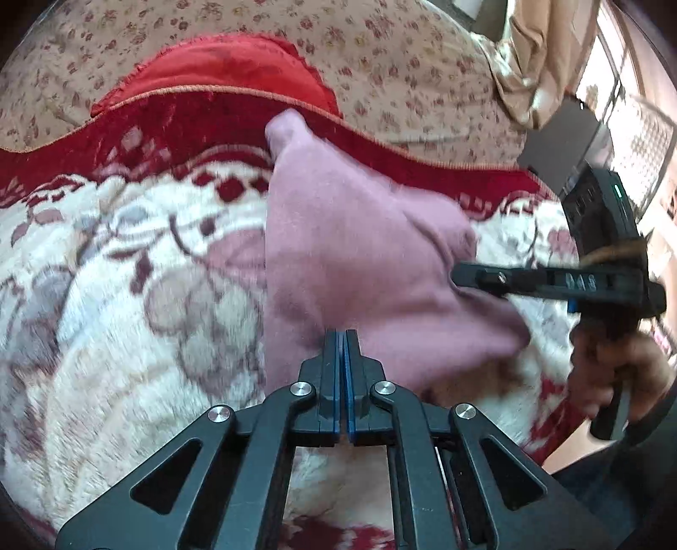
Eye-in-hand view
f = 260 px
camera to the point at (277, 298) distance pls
The depth is 12.6 centimeters.
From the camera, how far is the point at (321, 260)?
Estimated at 13.9 centimeters.
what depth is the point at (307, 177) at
The point at (307, 177) sits about 15.8 centimeters away.
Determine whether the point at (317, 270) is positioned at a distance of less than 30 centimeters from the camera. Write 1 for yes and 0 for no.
1
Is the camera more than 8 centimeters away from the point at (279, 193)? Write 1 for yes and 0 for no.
1
